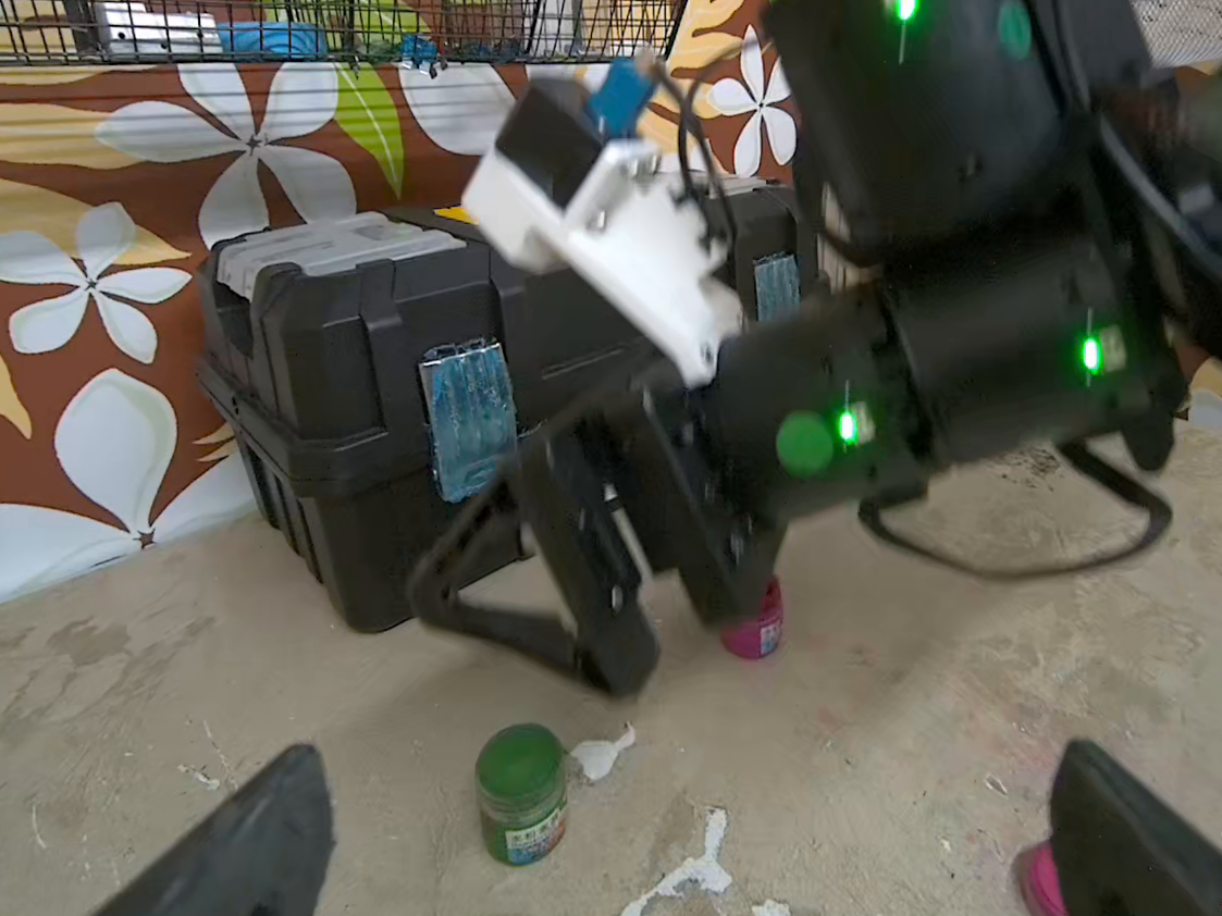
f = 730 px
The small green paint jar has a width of 0.03 meters.
